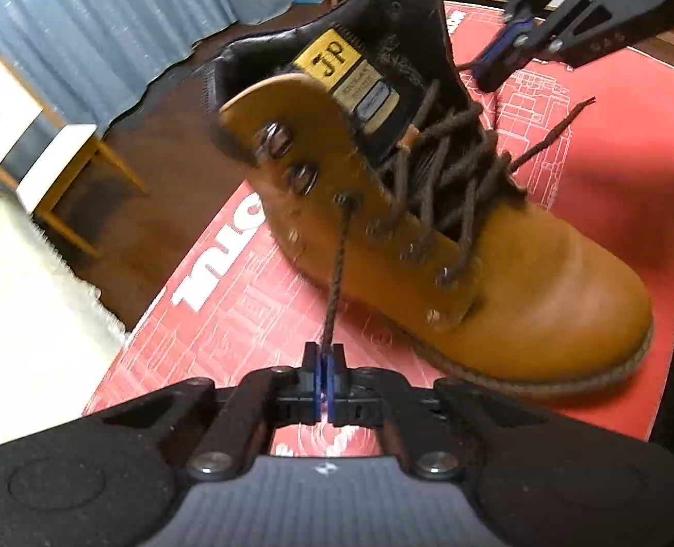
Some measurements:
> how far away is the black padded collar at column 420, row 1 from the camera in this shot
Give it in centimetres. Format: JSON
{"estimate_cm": 13.3}
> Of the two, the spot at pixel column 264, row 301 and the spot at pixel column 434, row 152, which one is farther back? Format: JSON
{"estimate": "spot at pixel column 264, row 301"}
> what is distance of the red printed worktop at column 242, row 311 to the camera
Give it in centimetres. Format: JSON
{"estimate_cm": 29.5}
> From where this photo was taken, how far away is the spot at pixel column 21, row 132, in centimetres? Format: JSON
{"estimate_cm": 117.3}
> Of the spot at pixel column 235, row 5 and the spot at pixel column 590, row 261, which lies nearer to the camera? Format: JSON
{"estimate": "spot at pixel column 590, row 261"}
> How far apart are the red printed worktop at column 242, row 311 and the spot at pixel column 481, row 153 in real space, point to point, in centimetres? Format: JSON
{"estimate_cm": 21.0}
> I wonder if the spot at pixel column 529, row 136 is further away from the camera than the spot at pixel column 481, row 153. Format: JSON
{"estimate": true}
